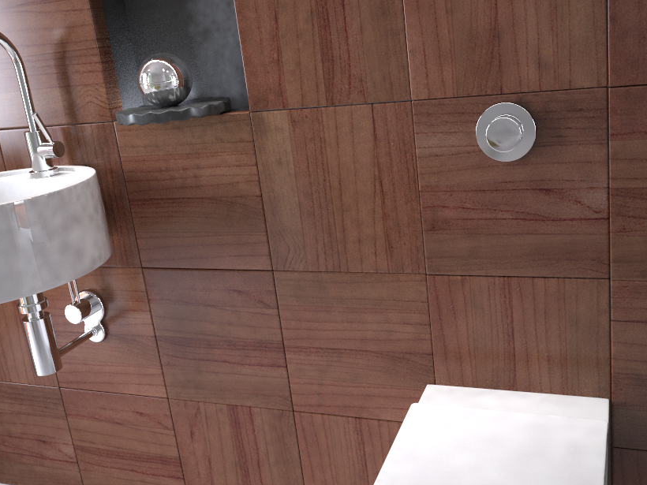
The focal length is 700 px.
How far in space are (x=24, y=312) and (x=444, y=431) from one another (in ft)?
2.85

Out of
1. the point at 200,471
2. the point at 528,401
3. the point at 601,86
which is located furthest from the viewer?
the point at 200,471

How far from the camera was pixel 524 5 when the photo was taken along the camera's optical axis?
1068mm

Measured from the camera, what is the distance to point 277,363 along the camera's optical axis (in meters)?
1.47

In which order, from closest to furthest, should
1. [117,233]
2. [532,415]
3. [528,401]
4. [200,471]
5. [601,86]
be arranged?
[601,86]
[532,415]
[528,401]
[117,233]
[200,471]

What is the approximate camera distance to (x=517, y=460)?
1048 millimetres

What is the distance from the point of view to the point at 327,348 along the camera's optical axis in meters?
1.41

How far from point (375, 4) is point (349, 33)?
2.6 inches

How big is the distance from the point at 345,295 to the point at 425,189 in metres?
0.27

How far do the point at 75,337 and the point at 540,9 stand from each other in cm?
125

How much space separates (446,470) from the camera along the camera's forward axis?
105 centimetres

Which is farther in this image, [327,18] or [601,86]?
[327,18]

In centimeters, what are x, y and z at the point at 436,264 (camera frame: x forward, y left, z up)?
(126, -21, -4)

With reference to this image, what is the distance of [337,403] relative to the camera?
1448 millimetres

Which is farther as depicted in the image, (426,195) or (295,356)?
(295,356)

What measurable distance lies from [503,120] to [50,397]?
1.31m

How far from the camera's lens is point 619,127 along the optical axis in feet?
3.49

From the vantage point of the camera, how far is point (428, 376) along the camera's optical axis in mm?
1347

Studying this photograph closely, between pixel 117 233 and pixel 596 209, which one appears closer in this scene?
pixel 596 209

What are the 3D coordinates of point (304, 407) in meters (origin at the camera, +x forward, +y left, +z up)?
(1.48, 0.04, -0.35)

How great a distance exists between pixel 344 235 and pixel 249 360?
0.37 meters

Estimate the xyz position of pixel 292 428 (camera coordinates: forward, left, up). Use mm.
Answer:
(1513, 66, -398)

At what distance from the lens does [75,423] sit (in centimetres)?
176
